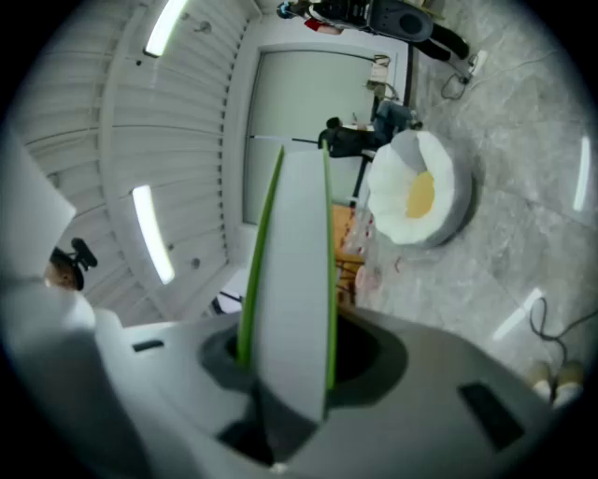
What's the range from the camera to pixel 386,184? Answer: Maybe 107.0 centimeters.
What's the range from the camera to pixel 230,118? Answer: Maybe 185.6 centimeters.
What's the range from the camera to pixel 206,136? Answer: Maybe 169.7 centimeters.
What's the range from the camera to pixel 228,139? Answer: Maybe 202.8 centimeters.
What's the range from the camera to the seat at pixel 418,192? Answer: Maybe 86.3 centimeters.
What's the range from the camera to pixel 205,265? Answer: Maybe 247.0 centimeters.
